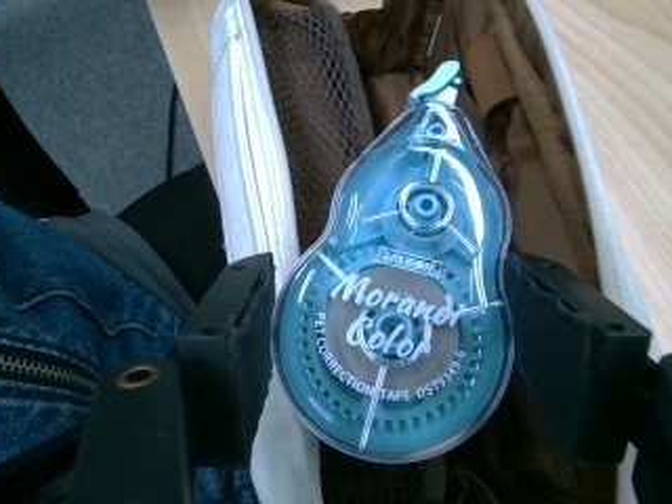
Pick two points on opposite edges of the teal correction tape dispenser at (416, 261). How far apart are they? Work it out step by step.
Actual span ≈ 4.3 cm
Endpoints: (299, 263), (507, 260)
Span in the image = sqrt((507 - 299)^2 + (263 - 260)^2) = 208 px
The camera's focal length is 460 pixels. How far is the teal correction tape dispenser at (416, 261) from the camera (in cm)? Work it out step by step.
Distance = focal length * actual span / span in the image = 460 * 4.3 / 208 = 9.5 cm
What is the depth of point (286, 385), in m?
0.089
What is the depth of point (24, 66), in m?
1.194
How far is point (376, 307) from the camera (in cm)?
8.9
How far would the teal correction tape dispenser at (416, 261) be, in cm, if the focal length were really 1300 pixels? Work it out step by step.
Distance = focal length * actual span / span in the image = 1300 * 4.3 / 208 = 26.9 cm
